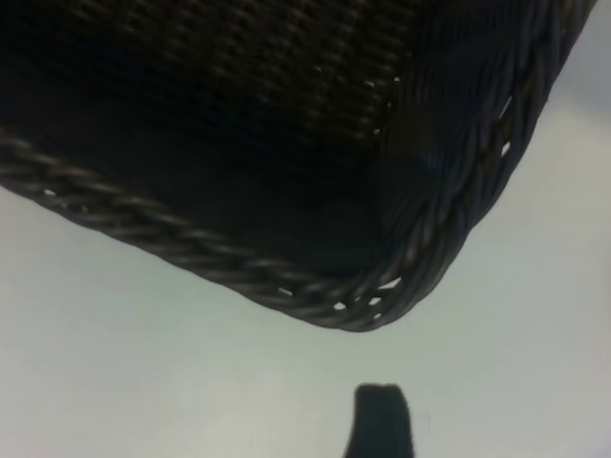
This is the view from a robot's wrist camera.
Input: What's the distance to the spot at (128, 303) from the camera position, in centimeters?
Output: Roughly 23.4 cm from the viewpoint.
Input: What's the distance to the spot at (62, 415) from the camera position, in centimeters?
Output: Roughly 23.5 cm from the viewpoint.
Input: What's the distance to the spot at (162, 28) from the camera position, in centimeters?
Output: Roughly 23.0 cm from the viewpoint.
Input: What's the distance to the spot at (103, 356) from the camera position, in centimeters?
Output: Roughly 23.4 cm from the viewpoint.
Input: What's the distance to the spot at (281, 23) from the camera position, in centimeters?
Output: Roughly 22.8 cm from the viewpoint.
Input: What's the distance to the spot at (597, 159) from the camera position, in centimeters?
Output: Roughly 22.3 cm from the viewpoint.
